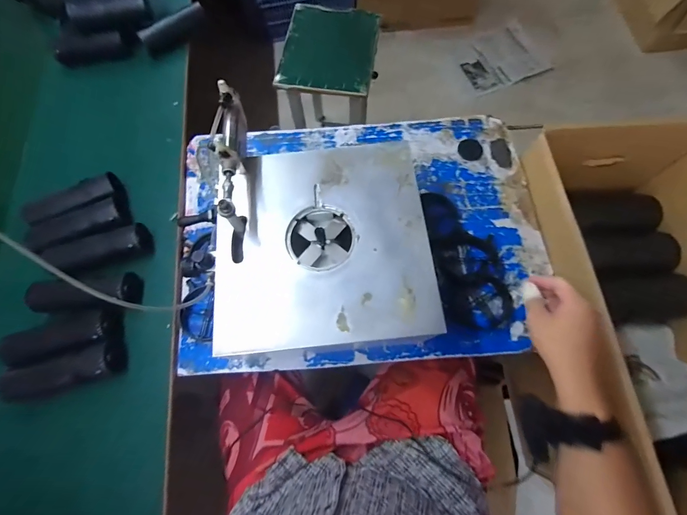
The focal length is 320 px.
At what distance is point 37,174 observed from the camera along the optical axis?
2.206 ft

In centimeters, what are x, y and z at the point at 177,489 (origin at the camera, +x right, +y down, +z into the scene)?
(-53.4, 74.8, 104.3)

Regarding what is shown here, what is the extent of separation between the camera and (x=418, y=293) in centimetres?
42.9

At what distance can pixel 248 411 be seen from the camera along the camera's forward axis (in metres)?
0.610

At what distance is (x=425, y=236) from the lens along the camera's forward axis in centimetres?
45.2

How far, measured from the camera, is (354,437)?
554 millimetres

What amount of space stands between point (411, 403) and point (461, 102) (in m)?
1.649

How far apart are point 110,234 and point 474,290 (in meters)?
0.666

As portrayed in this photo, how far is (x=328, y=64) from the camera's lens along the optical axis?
0.870 metres

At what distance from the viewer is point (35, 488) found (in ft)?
1.579

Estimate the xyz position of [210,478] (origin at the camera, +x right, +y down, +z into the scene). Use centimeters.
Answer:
(-44.2, 73.1, 107.4)

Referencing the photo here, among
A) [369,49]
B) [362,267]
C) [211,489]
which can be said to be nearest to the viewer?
[362,267]

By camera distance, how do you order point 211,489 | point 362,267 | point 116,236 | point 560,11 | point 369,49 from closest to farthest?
point 362,267
point 116,236
point 369,49
point 211,489
point 560,11

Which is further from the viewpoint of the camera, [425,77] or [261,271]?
[425,77]

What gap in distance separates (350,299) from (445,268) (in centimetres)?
24.4

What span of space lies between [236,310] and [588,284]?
547mm

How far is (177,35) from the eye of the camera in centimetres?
79.1

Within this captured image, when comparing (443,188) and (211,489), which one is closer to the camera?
(443,188)

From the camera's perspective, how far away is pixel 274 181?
487mm

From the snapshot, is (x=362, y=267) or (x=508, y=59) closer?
(x=362, y=267)

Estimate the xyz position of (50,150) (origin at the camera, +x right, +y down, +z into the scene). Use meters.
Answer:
(-0.619, -0.227, 0.685)

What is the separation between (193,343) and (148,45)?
697 mm

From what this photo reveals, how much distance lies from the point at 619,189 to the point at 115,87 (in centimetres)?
124.6
